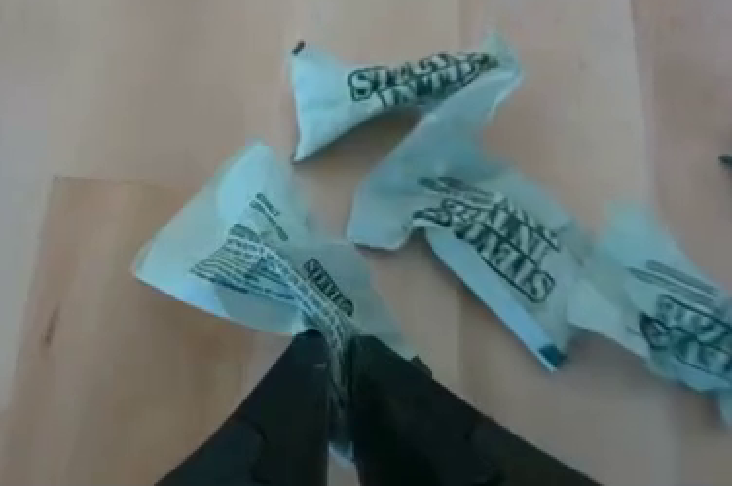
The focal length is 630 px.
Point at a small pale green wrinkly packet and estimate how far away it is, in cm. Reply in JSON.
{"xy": [651, 304], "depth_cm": 12.3}
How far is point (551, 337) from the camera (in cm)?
12.5
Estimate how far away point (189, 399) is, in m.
0.12
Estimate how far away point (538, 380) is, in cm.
12.9
